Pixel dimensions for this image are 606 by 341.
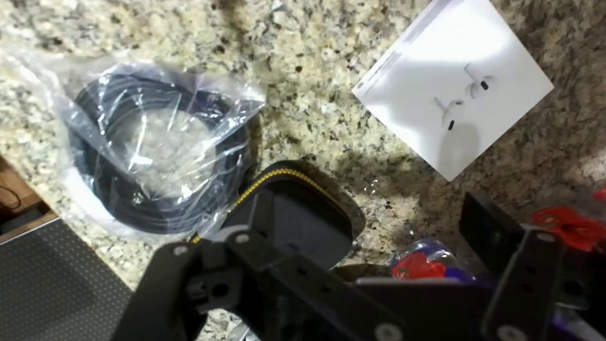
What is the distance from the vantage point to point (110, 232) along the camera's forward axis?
0.308 meters

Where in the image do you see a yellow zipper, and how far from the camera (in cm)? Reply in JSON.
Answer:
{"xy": [286, 172], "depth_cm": 28.1}

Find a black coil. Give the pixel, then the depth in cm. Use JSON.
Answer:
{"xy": [118, 198], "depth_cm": 28.8}

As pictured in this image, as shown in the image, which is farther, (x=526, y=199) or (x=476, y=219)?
(x=526, y=199)

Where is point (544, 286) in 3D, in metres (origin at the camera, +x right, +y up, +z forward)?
(0.059, -0.029, 0.086)

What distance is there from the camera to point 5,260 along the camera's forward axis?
1284 mm

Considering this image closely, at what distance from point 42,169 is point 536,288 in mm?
337

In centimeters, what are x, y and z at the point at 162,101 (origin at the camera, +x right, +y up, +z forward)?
(-10.6, 5.2, 25.8)

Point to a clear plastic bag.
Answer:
(161,151)

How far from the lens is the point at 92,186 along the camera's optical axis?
0.283 metres

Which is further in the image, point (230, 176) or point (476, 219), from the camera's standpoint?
point (230, 176)

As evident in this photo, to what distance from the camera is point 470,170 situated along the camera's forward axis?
1.083 ft

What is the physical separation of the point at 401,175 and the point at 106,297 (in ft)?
4.924

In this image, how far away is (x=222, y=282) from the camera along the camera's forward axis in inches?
4.45

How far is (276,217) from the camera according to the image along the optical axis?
26.5 cm

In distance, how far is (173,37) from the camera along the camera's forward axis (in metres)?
0.252

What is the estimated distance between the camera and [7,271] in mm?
1306

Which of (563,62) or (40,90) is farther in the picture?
(563,62)

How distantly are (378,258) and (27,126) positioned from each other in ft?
1.096

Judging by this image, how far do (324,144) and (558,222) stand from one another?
23.1 cm
